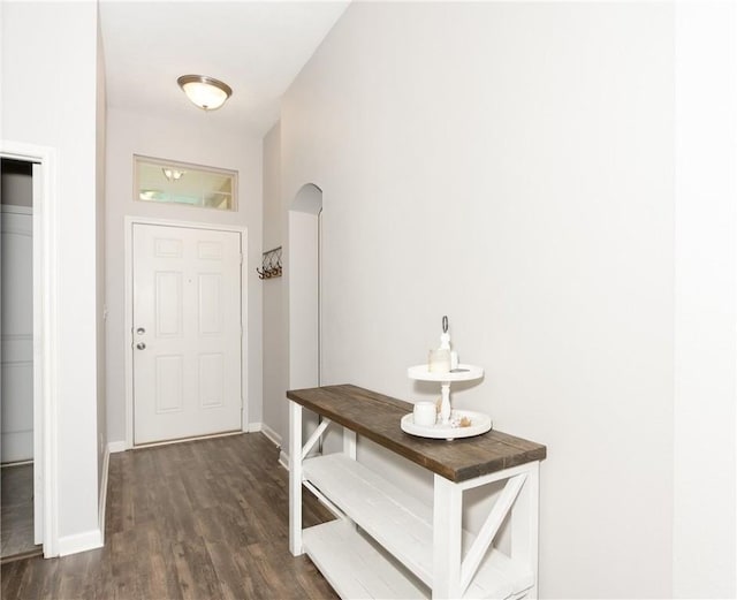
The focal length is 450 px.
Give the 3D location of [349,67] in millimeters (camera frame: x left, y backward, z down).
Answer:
(107, -2531, -1316)

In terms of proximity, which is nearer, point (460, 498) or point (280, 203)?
point (460, 498)

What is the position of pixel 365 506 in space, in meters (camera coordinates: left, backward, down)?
(0.01, -1.85, 0.85)

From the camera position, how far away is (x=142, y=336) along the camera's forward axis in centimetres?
395

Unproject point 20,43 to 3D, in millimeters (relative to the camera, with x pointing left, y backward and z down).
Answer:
(1712, -2199, -1262)

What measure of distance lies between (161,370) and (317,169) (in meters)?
2.40

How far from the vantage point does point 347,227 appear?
255cm

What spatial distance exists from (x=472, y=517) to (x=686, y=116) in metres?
1.45

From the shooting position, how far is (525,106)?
143 cm

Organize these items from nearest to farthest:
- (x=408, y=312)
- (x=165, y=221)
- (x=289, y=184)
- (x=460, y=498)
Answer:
(x=460, y=498) < (x=408, y=312) < (x=289, y=184) < (x=165, y=221)

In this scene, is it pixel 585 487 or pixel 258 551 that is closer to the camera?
pixel 585 487

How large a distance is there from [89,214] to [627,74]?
8.05 feet

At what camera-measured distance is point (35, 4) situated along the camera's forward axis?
222 centimetres

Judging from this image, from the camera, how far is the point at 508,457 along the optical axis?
129 cm

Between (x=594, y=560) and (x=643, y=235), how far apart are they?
2.96 ft

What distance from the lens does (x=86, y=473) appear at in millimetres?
2330

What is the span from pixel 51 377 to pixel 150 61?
2.19 metres

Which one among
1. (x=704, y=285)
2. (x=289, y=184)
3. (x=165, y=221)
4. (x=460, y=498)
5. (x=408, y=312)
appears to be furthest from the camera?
(x=165, y=221)

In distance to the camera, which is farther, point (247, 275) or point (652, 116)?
point (247, 275)

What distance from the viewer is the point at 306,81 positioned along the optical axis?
3.11 meters

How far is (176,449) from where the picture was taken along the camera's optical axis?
3865 mm

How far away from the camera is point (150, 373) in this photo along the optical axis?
3.98 m

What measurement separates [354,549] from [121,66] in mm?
3432
